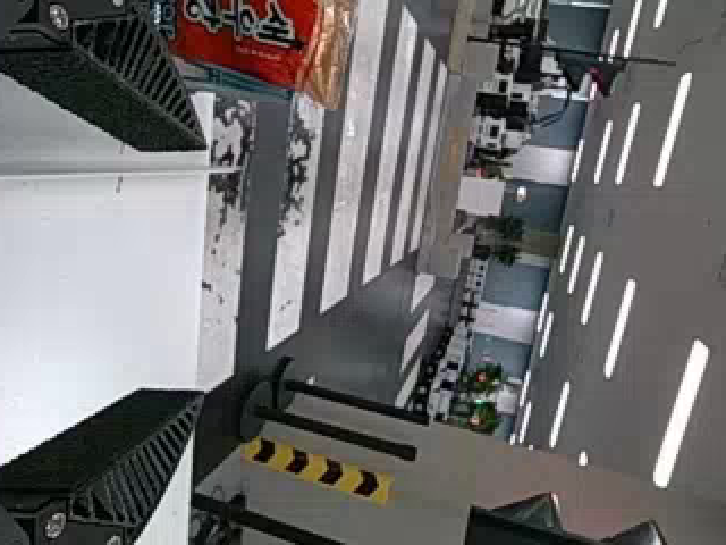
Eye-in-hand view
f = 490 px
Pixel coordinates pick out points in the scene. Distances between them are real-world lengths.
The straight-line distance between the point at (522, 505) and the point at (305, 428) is 1.12 meters.
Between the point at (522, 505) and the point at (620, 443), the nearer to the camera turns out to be the point at (522, 505).
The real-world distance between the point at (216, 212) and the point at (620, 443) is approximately 4.97 meters.
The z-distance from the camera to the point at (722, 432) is 3.08 meters.
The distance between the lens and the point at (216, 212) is 1.95 meters.
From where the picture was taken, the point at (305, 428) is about 2.48 meters away.
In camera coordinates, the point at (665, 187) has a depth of 5.32 meters.
